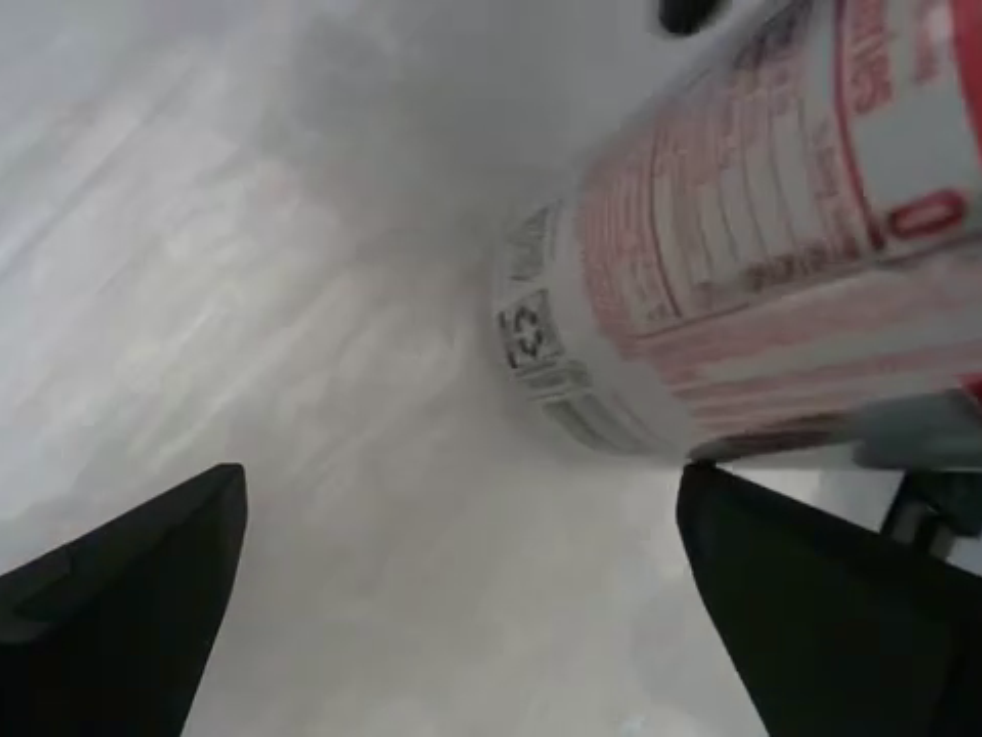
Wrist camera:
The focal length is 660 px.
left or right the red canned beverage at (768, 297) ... Right.
